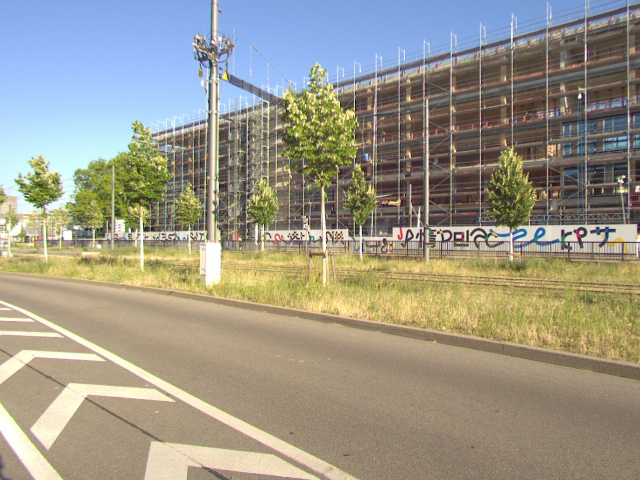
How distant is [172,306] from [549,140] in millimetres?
46979

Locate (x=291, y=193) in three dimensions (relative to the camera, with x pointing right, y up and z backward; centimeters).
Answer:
(-386, 617, -6338)

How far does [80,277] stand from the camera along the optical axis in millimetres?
18115

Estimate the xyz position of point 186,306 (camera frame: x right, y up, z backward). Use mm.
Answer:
(-2943, -1422, -10540)

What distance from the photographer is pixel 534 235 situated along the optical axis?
118 feet

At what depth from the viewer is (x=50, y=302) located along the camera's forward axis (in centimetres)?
1171

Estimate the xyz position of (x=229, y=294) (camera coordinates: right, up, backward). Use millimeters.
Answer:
(-2115, -1253, -11109)

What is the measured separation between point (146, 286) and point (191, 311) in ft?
16.3

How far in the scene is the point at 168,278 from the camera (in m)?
13.4

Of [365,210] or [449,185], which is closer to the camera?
[365,210]

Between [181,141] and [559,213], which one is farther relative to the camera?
[181,141]

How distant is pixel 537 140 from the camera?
47.0 metres

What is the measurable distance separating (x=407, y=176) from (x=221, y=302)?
1712 inches

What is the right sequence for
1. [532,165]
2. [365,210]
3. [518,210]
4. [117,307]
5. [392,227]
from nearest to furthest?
[117,307] < [518,210] < [365,210] < [532,165] < [392,227]

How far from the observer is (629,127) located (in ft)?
122

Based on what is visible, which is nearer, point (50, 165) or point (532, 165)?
point (50, 165)

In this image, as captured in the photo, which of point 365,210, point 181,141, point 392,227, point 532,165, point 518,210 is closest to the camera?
point 518,210

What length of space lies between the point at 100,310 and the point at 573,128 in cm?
4201

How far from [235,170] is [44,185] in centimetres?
4161

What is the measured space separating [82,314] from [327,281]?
18.3ft

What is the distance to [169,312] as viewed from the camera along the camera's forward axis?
9632mm

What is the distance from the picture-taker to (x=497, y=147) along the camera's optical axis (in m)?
50.7

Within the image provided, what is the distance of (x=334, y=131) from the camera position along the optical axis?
12.0 metres
